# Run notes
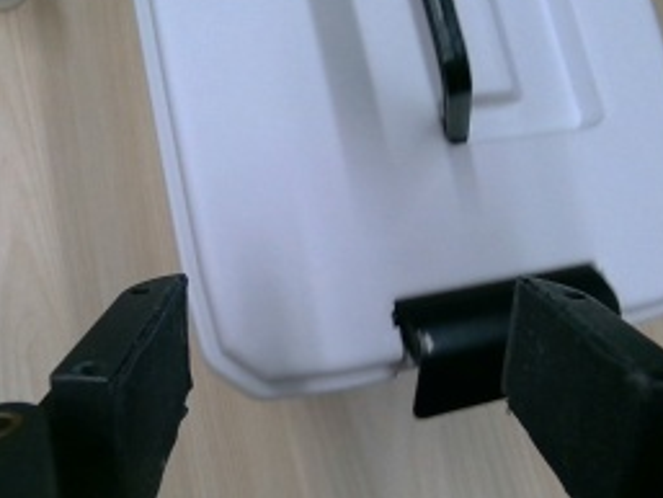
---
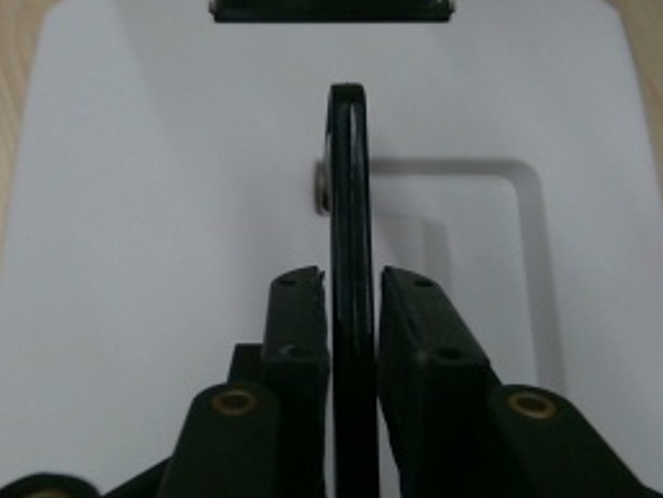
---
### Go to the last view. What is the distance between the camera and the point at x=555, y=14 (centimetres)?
17.1 cm.

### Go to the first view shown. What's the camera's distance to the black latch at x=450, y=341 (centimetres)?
16.0 cm.

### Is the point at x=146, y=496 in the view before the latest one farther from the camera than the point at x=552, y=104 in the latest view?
No.

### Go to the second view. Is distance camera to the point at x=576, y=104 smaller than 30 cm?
Yes.

